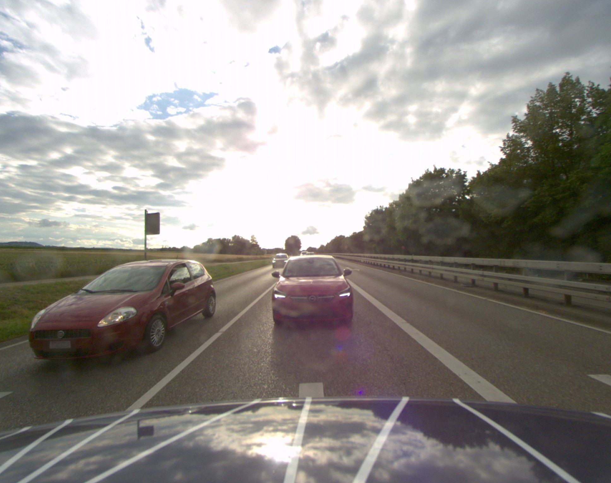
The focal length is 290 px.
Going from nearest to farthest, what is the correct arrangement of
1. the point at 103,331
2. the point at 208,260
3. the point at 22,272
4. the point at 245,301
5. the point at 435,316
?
the point at 103,331 → the point at 435,316 → the point at 245,301 → the point at 22,272 → the point at 208,260

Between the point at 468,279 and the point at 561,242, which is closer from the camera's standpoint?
the point at 468,279

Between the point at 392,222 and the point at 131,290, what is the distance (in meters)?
54.4

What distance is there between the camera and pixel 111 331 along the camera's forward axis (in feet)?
13.7

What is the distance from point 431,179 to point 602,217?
82.1ft

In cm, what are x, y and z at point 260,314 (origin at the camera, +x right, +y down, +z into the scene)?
(-121, 199, 768)

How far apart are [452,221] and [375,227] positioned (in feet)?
114

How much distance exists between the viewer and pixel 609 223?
658 inches

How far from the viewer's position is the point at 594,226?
55.5 feet

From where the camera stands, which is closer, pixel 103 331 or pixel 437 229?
pixel 103 331

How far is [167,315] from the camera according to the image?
16.5 feet

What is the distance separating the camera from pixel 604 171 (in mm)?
14746

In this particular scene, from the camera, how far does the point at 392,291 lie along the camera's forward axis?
37.3 feet

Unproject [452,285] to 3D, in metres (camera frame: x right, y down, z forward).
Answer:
(6.05, 1.85, 11.64)

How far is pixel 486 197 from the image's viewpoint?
22636 millimetres

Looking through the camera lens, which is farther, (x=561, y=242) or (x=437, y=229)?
(x=437, y=229)

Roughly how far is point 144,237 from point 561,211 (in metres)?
24.4

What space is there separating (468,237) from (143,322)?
3984 centimetres

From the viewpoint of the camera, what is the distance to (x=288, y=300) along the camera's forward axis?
551 cm

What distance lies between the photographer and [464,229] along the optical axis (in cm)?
3536

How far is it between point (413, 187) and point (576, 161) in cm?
2110

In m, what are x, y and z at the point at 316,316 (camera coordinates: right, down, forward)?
(0.20, 1.45, 5.41)

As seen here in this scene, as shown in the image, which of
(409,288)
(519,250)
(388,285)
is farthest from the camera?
(519,250)
